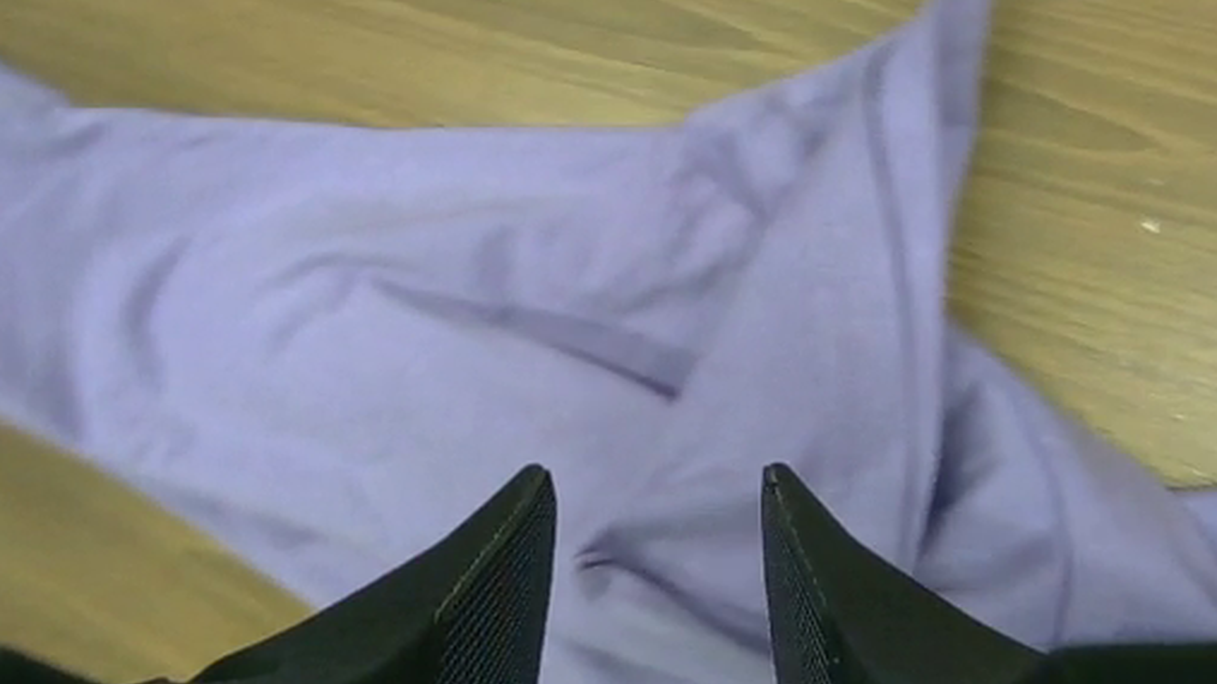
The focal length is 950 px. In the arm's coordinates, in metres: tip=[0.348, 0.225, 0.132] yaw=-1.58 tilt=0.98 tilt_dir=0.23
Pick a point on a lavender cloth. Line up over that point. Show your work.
Lavender cloth: pixel (313, 332)
Going straight down, the gripper lands at: (806, 462)
Offset right in the picture ≈ -0.142 m
Offset up in the picture ≈ 0.039 m
Picture right, in the arm's axes = (cos(yaw), sin(yaw)) = (cos(-1.58), sin(-1.58)) = (-0.009, -1.000)
Picture up, in the arm's axes = (-sin(yaw), cos(yaw)) = (1.000, -0.009)
Move = offset right * picture right + offset up * picture up = -0.142 * (-0.009, -1.000) + 0.039 * (1.000, -0.009) = (0.040, 0.142) m
Target = tip + move = (0.348, 0.225) + (0.040, 0.142) = (0.388, 0.367) m
Length of the move = sqrt(0.040^2 + 0.142^2) = 0.148 m
Lined up before moving (within 0.02 m)? 0.148 >= 0.02, so no
